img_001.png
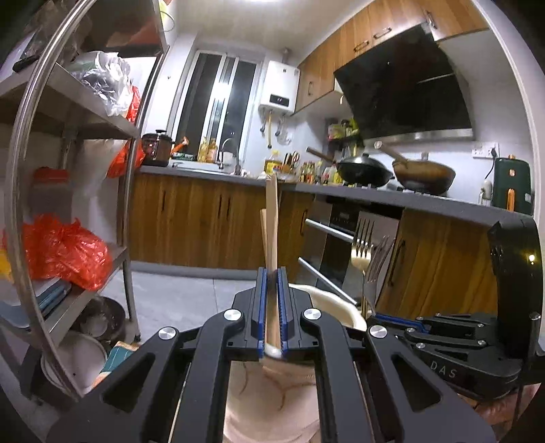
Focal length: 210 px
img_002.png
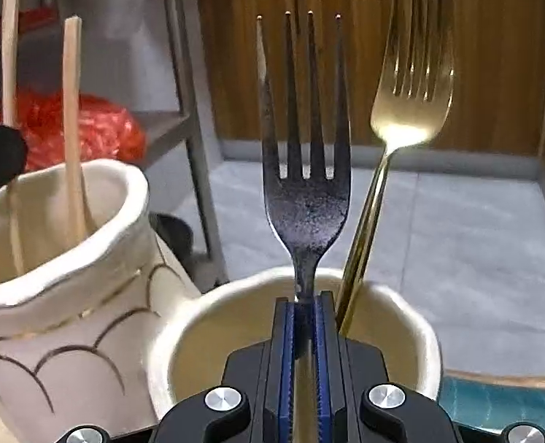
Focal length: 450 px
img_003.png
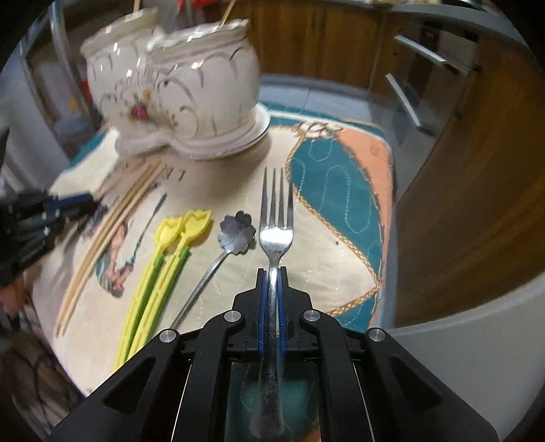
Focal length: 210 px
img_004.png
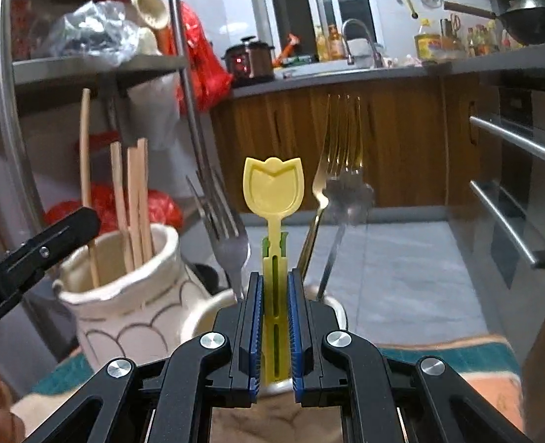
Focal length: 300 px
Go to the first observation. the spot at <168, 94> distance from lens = 1.5 m.
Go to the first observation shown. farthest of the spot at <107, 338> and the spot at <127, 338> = The spot at <127, 338>.
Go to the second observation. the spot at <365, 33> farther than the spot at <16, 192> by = 1.2 m.
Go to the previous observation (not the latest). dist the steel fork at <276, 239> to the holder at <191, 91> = 0.1 m.
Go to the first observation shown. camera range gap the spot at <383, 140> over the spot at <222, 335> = 1.1 m.
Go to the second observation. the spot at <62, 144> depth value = 0.6 m.
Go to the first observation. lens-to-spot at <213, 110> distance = 1.9 m.
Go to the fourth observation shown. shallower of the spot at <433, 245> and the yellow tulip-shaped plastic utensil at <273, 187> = The yellow tulip-shaped plastic utensil at <273, 187>.
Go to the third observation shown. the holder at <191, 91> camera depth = 0.1 m.
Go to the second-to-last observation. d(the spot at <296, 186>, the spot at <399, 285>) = 0.5 m.
